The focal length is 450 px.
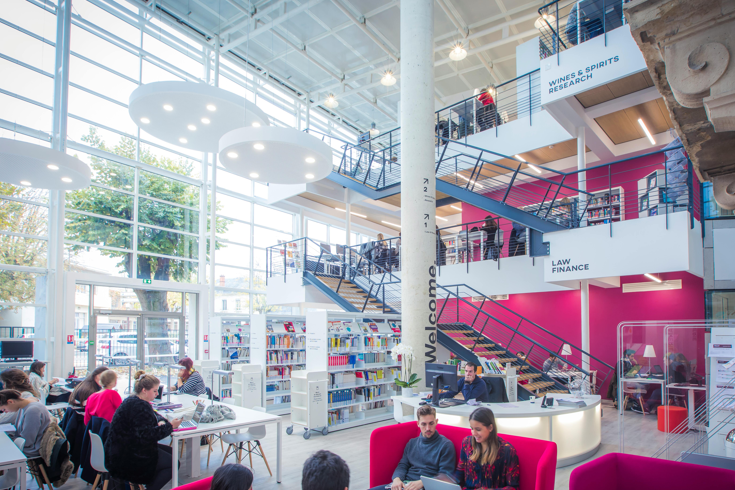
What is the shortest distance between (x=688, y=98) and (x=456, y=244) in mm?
11627

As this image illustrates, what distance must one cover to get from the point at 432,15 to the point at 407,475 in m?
7.61

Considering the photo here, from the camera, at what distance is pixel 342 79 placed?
15798mm

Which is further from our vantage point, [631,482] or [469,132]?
[469,132]

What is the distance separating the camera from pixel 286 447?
22.6 feet

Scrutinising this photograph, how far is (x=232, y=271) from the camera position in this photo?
15.5m

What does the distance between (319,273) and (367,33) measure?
702 cm

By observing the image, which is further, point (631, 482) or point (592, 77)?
point (592, 77)

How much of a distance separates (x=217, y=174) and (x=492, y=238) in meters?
9.20

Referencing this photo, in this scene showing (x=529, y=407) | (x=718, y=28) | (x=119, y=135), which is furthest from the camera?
(x=119, y=135)

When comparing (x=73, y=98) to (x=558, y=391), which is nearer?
(x=558, y=391)

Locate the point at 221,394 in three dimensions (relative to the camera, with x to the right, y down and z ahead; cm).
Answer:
(-326, 338, 1016)

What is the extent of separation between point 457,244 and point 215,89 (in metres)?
9.53

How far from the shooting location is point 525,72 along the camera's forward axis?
1235cm

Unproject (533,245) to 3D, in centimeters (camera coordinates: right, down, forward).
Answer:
(364, 2, 960)

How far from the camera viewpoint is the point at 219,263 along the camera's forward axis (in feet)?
49.4

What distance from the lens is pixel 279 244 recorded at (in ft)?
48.0

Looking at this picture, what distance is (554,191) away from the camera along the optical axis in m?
12.9

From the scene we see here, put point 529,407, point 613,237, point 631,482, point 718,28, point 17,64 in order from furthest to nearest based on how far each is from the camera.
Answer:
1. point 17,64
2. point 613,237
3. point 529,407
4. point 631,482
5. point 718,28

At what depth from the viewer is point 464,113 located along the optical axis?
1354cm

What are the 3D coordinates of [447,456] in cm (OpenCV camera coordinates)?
(64, 169, 350)

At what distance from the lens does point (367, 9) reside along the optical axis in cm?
1253

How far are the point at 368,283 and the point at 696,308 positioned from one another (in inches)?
316
